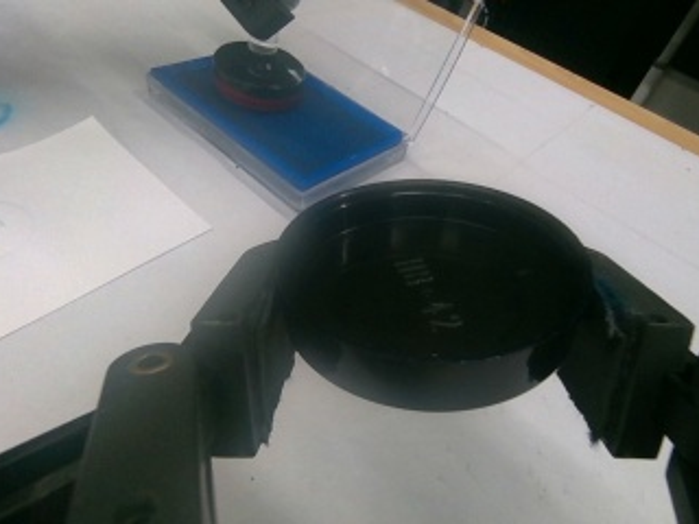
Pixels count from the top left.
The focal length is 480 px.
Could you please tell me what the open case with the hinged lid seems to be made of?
It seems to be made of clear plastic.
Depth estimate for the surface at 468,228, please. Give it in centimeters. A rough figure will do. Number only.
13
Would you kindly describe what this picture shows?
A black gripper holds a round, shallow black object above a white surface, with a blue ink pad in an open case, a round stamp-like object resting on it, and a sheet of white paper nearby.
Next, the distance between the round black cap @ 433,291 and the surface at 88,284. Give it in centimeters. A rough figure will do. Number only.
15
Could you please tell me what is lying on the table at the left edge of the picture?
It is a sheet of white paper.
